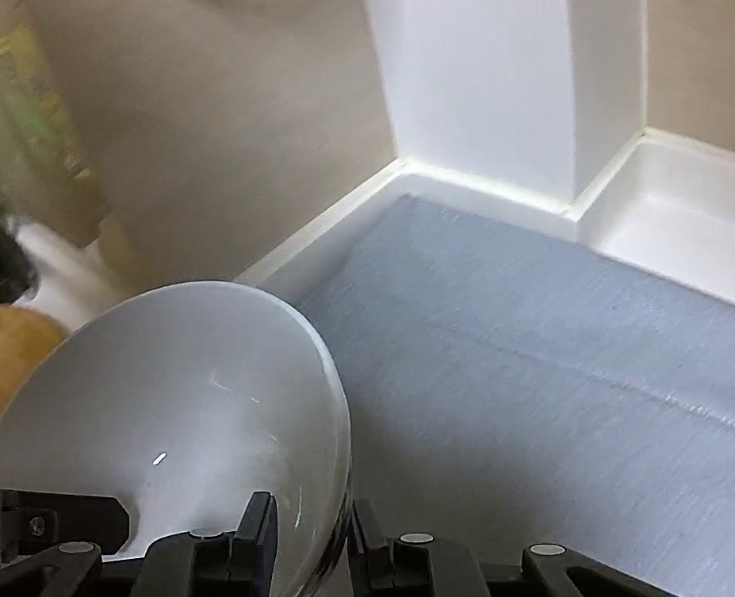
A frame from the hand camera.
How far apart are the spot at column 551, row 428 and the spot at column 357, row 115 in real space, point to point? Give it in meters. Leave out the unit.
0.252
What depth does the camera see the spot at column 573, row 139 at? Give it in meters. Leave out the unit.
0.358
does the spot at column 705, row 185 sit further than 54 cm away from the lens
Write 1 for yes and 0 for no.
0
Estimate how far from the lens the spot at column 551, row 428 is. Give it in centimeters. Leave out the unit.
30.9
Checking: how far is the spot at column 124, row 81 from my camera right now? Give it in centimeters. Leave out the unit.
28.0
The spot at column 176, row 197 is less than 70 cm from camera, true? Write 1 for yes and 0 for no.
1
